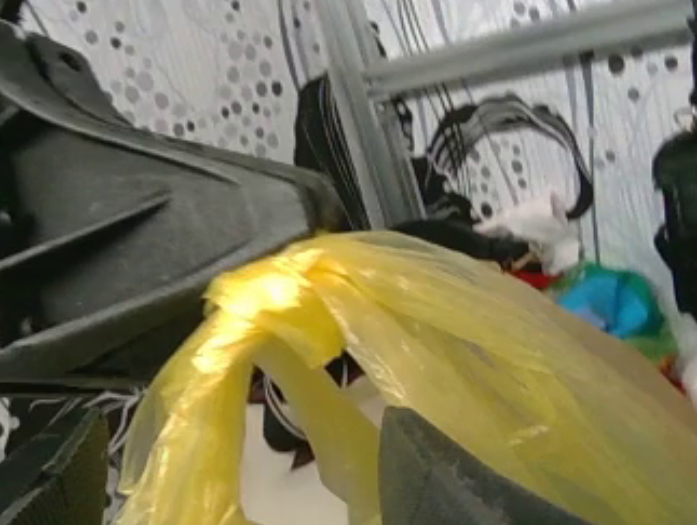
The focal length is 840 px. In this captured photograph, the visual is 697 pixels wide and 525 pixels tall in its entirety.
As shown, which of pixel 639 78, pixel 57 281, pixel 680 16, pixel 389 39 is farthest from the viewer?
pixel 389 39

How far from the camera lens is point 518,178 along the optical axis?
851 millimetres

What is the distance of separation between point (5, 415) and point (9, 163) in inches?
23.10

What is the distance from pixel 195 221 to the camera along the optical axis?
165mm

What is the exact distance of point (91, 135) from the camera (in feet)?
0.58

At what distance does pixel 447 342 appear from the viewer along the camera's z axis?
15.4 cm

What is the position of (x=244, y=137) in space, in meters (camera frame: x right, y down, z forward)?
(-0.107, -0.127, 0.862)

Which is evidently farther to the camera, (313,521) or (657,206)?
(657,206)

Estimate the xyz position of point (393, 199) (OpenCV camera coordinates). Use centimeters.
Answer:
(4.8, -6.9, 95.9)

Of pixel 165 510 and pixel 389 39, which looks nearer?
pixel 165 510

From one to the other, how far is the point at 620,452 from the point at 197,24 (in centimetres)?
74.0

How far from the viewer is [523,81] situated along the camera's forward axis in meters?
0.80

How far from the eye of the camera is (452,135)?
890 mm

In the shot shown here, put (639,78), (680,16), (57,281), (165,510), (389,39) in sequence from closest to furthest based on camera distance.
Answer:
(165,510), (57,281), (680,16), (639,78), (389,39)

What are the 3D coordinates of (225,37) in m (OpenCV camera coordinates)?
(-0.124, -0.222, 0.840)

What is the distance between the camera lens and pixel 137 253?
6.71 inches

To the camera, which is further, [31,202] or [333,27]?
[333,27]

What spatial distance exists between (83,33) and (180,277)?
64.5cm

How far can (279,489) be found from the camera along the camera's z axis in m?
0.73

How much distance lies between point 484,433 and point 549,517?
0.191ft

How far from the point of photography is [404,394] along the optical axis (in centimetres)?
14.9

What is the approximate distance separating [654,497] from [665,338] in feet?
2.14

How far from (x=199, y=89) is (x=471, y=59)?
0.853ft
